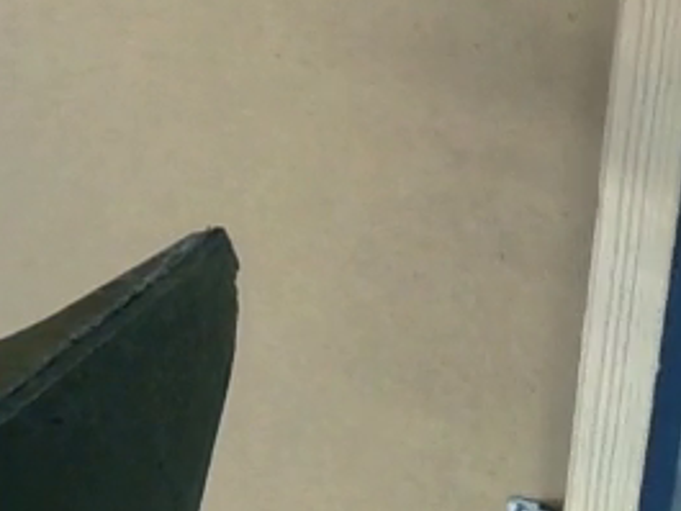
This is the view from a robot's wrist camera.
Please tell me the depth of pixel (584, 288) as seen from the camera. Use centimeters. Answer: Pixel (584, 288) sits about 20.8 centimeters away.
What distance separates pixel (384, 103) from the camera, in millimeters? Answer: Approximately 227 millimeters.
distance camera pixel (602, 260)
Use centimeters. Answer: It's 20.3 centimeters away.
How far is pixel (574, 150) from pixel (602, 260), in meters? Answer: That's roughly 0.021 meters.
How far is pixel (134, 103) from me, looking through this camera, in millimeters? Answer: It's about 272 millimeters away.
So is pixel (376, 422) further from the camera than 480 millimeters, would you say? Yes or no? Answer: No.
